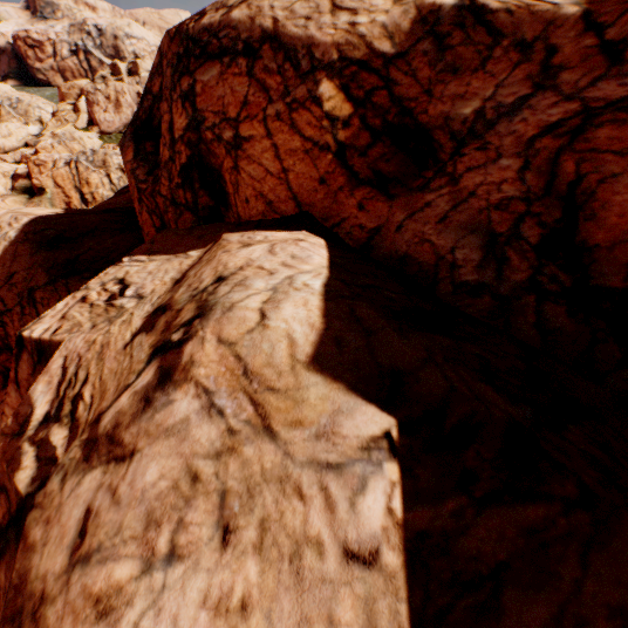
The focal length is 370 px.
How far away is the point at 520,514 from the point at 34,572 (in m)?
5.46

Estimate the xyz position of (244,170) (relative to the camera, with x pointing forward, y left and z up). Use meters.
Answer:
(9.52, 1.83, 3.75)

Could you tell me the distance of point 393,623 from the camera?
353 cm

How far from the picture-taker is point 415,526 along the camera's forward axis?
3.92 metres

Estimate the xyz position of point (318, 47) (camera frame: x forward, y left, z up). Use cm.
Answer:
(804, -8, 592)

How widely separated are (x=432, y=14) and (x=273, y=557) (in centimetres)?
1004

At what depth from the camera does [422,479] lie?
4164mm

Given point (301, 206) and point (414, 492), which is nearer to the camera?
point (414, 492)

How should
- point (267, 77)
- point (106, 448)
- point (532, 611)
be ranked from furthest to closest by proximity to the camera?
point (267, 77)
point (106, 448)
point (532, 611)

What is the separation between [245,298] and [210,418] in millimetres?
2045

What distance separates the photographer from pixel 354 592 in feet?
12.1

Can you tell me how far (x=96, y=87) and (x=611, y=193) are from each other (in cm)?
6318

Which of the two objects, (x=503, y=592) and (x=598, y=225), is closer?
(x=503, y=592)

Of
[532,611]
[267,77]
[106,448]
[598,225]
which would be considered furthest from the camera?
[267,77]

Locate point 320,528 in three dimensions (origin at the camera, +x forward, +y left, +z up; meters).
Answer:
(4.03, -0.06, -2.23)

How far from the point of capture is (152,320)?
7.03 meters

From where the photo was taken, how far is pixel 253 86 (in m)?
8.78

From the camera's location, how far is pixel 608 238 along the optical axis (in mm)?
6498

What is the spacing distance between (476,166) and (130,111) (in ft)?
187

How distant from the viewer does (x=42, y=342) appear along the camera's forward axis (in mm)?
7695

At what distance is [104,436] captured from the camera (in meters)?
5.31

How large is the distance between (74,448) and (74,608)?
7.12 ft

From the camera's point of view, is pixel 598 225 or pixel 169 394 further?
pixel 598 225
